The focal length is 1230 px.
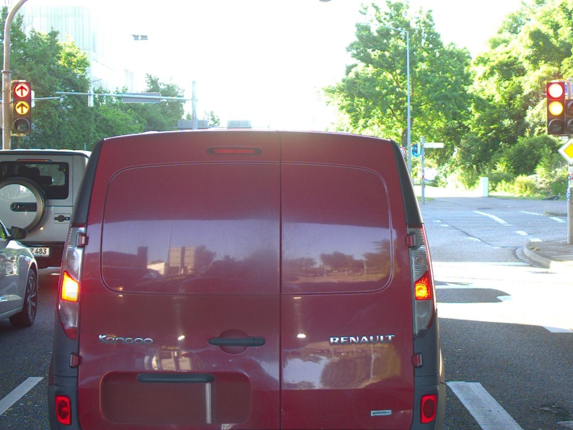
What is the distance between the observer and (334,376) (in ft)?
16.7

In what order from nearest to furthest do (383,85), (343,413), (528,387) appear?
(343,413)
(528,387)
(383,85)

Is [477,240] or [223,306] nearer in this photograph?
[223,306]

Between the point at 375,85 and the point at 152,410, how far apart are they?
67506 millimetres

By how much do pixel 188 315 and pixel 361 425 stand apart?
85cm

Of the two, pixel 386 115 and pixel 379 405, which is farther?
pixel 386 115

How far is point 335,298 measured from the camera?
5.08m

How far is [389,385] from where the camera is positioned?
511 centimetres

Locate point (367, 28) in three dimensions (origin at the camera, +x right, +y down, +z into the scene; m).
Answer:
(4.92, -11.29, 74.77)

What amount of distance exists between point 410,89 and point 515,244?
47.3 meters

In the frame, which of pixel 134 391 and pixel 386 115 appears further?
pixel 386 115

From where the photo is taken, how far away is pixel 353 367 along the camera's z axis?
5098 mm

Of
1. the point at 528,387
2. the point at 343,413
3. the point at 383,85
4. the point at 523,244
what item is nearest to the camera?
the point at 343,413

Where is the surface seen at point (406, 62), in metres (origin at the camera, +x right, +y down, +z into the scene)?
(6.94, -8.77, 70.92)

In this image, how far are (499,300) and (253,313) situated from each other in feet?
36.7

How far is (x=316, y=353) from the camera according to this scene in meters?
5.08

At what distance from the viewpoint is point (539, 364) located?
34.6 ft

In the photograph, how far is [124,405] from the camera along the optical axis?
5.11 m

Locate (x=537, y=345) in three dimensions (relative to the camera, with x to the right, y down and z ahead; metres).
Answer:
(2.43, 1.26, 11.87)

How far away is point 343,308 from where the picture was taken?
16.7 feet

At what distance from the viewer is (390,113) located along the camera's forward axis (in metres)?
75.7

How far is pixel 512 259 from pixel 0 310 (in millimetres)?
14784

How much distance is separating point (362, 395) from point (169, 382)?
80 centimetres
